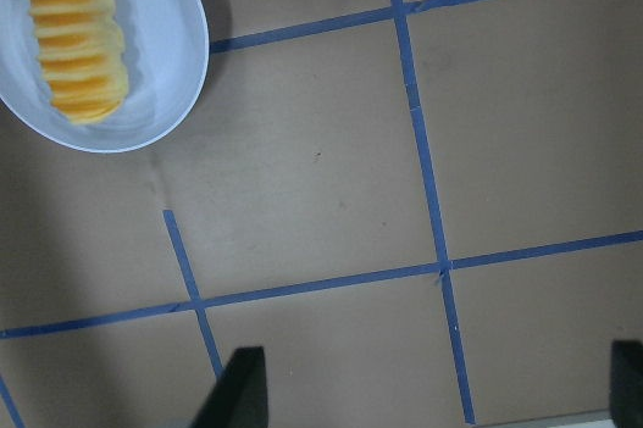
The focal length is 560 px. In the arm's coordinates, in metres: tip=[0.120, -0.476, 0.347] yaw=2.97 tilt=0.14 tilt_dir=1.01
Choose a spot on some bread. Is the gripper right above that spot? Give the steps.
Bread: at (79, 37)
Spot straight below the gripper: (428, 130)
Offset right in the picture: about -0.274 m
Offset up in the picture: about 0.088 m
Picture right, in the arm's axes = (cos(yaw), sin(yaw)) = (cos(2.97), sin(2.97)) = (-0.985, 0.171)
Picture up, in the arm's axes = (-sin(yaw), cos(yaw)) = (-0.171, -0.985)
Move = offset right * picture right + offset up * picture up = -0.274 * (-0.985, 0.171) + 0.088 * (-0.171, -0.985) = (0.255, -0.134) m
Goal = tip + move = (0.120, -0.476) + (0.255, -0.134) = (0.375, -0.610) m
Length of the move = sqrt(0.255^2 + (-0.134)^2) = 0.288 m
Lined up (within 0.02 m)? 0.288 >= 0.02, so no
